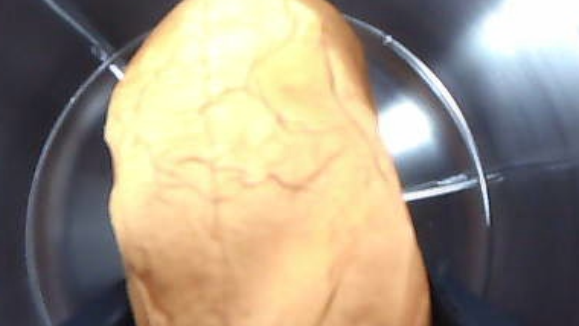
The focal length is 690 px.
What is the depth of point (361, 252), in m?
0.090
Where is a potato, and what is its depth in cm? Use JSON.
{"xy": [276, 276], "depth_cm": 8.7}
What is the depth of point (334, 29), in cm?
11.2
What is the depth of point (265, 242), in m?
0.089
